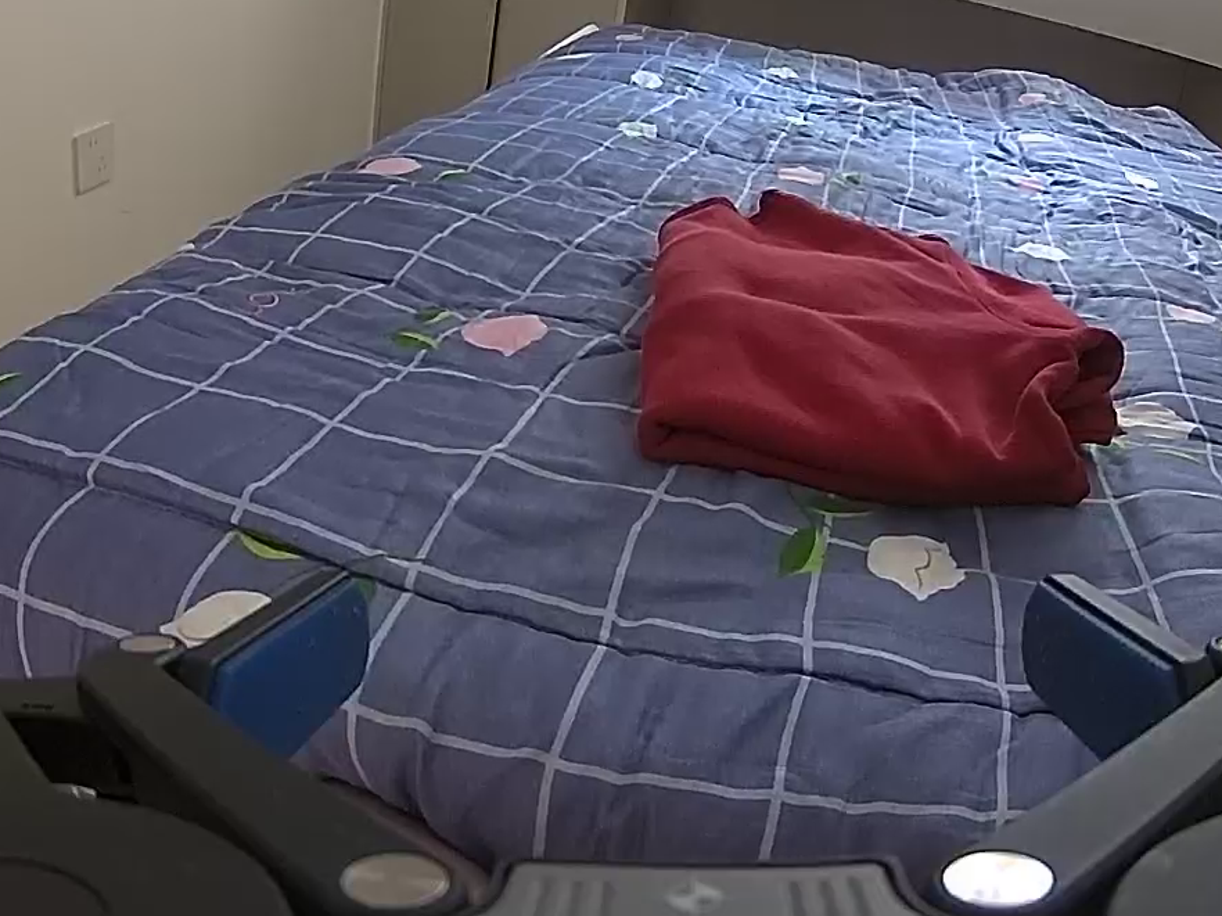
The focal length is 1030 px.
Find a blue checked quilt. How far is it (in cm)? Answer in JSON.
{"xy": [390, 370], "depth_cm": 44.8}
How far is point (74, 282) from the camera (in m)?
1.317
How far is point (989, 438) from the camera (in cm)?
41.9
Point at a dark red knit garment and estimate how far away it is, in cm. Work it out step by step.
Pixel: (827, 352)
Opposite edges: (649, 313), (1110, 399)
Size in the image = √((1110 − 649)² + (399 − 313)²) = 469 px
Actual size ≈ 22.4 cm
Depth = focal length × actual size ÷ size in the image = 1030 × 22.4 ÷ 469 = 49.2 cm
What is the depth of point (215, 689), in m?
0.093
